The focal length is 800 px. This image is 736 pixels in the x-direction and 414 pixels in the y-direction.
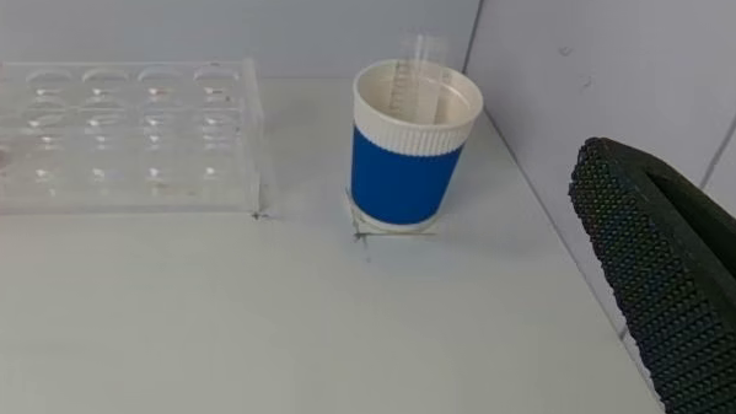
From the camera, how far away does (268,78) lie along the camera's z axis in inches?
25.96

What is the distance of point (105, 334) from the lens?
1.381 feet

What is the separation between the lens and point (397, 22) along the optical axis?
666mm

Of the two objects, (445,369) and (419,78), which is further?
(419,78)

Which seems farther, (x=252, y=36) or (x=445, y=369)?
(x=252, y=36)

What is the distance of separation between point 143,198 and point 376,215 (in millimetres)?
150

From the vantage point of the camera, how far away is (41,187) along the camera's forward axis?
0.48m

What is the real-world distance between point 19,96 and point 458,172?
1.095 feet

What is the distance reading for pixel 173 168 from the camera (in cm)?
50.3

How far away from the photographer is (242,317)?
44.8 cm

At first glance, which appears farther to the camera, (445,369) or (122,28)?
(122,28)

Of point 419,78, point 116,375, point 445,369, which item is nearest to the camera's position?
point 116,375

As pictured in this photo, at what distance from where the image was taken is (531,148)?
58.9 cm

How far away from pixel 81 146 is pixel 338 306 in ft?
0.64

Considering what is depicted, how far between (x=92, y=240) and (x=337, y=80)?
265 mm

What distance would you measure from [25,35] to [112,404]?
344mm

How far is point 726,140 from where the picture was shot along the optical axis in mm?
405

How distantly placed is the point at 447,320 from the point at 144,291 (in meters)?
0.17

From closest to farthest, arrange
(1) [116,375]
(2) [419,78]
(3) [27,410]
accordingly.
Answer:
(3) [27,410]
(1) [116,375]
(2) [419,78]

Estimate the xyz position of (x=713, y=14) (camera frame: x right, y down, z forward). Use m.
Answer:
(0.158, -0.091, 0.414)

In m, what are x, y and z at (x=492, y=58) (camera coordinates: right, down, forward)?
(0.092, -0.116, 0.653)

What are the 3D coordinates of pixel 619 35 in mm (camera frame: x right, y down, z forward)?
(137, -97, 485)

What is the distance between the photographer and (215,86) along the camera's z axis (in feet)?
1.77
